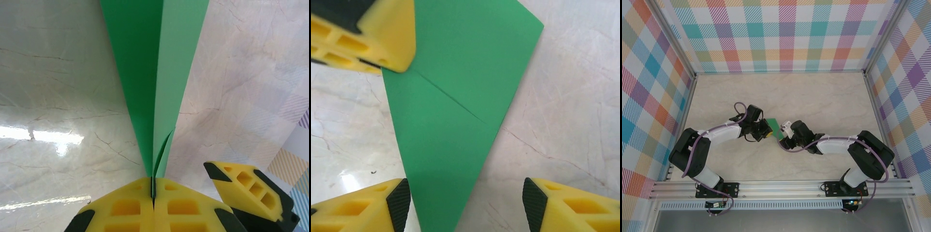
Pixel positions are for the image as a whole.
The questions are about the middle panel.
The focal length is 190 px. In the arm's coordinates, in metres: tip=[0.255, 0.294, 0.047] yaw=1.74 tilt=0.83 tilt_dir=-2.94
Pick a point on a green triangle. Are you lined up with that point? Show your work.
Green triangle: at (455, 96)
Spot straight below the gripper: (467, 188)
Gap right in the image ≈ -0.006 m
Gap up in the image ≈ 0.055 m
Image right, in the arm's axes = (cos(yaw), sin(yaw)) = (cos(1.74), sin(1.74)) = (-0.168, 0.986)
Image up, in the arm's axes = (-sin(yaw), cos(yaw)) = (-0.986, -0.168)
Move = gap right * image right + gap up * image up = -0.006 * (-0.168, 0.986) + 0.055 * (-0.986, -0.168) = (-0.053, -0.015) m
Goal = tip + move = (0.255, 0.294) + (-0.053, -0.015) = (0.202, 0.279) m
Length of the move = sqrt((-0.053)^2 + (-0.015)^2) = 0.055 m
Lined up (within 0.02 m)? 0.055 >= 0.02, so no
